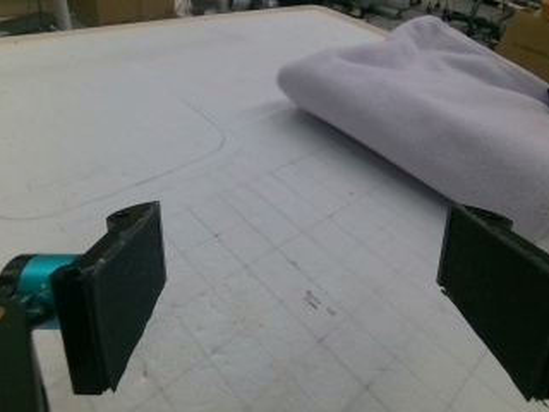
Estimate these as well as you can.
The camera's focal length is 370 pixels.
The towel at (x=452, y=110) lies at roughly 224 millimeters from the camera.
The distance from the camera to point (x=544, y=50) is 2230 millimeters.
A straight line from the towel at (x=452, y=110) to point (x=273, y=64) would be 192 millimeters long.
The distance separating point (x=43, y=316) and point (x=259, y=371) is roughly 87 millimeters.
